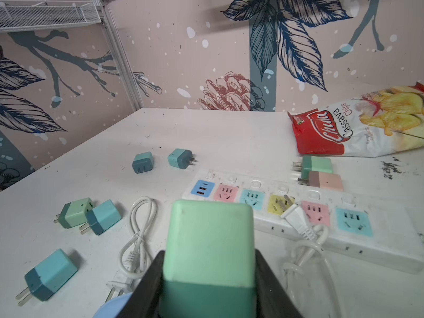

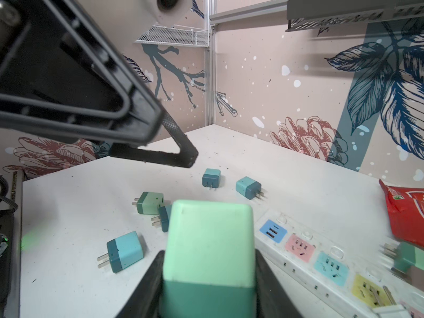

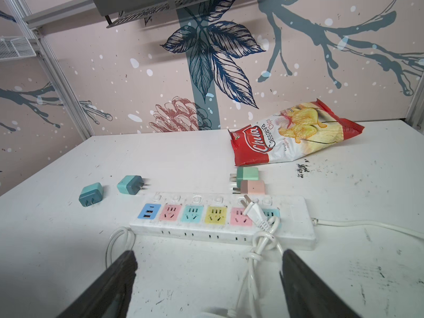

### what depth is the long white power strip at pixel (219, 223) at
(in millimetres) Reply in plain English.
The long white power strip at pixel (219, 223) has a depth from the camera of 287 millimeters.

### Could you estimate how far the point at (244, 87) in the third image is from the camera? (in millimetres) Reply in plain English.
The point at (244, 87) in the third image appears at a camera distance of 599 millimeters.

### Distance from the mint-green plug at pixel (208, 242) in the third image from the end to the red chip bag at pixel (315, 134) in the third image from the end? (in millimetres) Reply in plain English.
Measured point to point, the red chip bag at pixel (315, 134) in the third image from the end and the mint-green plug at pixel (208, 242) in the third image from the end are 385 millimeters apart.

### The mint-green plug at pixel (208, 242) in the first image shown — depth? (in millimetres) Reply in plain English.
The estimated depth of the mint-green plug at pixel (208, 242) in the first image shown from the camera is 80 millimeters.

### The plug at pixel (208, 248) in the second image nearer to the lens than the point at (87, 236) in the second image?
Yes.

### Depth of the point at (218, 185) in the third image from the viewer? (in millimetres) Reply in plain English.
Seen from the camera, the point at (218, 185) in the third image lies at a depth of 405 millimeters.

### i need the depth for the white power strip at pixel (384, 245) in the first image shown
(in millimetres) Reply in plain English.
Looking through the camera, the white power strip at pixel (384, 245) in the first image shown is about 200 millimeters away.

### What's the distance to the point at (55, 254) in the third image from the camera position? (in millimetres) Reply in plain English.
The distance between the lens and the point at (55, 254) in the third image is 322 millimeters.

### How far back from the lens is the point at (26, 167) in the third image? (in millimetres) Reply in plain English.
From the lens, the point at (26, 167) in the third image is about 626 millimeters away.

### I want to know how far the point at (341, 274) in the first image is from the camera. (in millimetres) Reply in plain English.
The point at (341, 274) in the first image appears at a camera distance of 210 millimeters.

